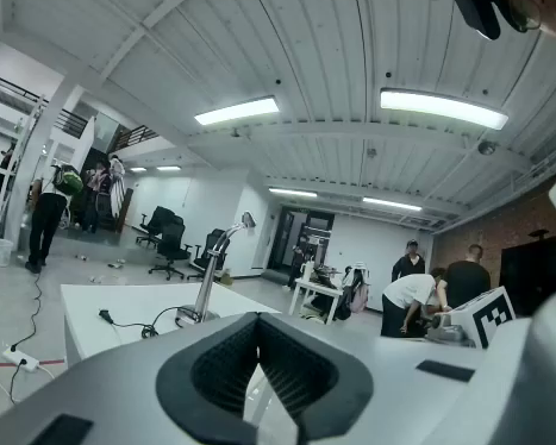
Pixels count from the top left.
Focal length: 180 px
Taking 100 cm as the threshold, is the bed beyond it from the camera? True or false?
I can't answer that: there isn't a bed in the photo.
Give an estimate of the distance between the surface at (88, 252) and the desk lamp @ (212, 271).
330 cm
